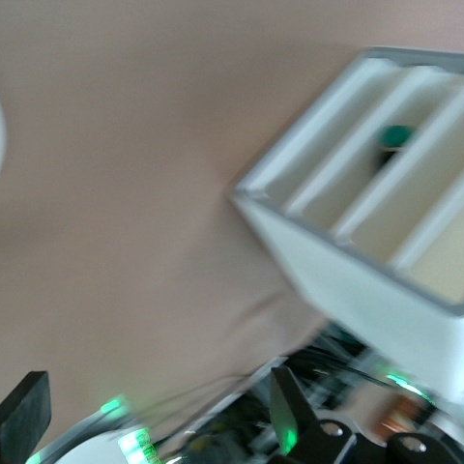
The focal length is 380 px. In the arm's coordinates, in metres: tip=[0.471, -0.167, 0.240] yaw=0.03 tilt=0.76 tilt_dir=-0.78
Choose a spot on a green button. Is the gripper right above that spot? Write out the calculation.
Green button: at (396, 137)
Spot straight below the gripper: (20, 176)
Error right in the image ≈ 0.415 m
Error up in the image ≈ -0.023 m (measured in the arm's xy plane; from this camera angle, the point appears above the landing spot)
Image right, in the arm's axes = (cos(yaw), sin(yaw)) = (cos(0.03), sin(0.03)) = (1.000, 0.030)
Image up, in the arm's axes = (-sin(yaw), cos(yaw)) = (-0.030, 1.000)
Move = error right * image right + error up * image up = 0.415 * (1.000, 0.030) + (-0.023) * (-0.030, 1.000) = (0.416, -0.011) m
Target = tip + move = (0.471, -0.167) + (0.416, -0.011) = (0.887, -0.178) m
Length of the move = sqrt(0.416^2 + (-0.011)^2) = 0.416 m
Lined up (within 0.02 m)? 0.416 >= 0.02, so no
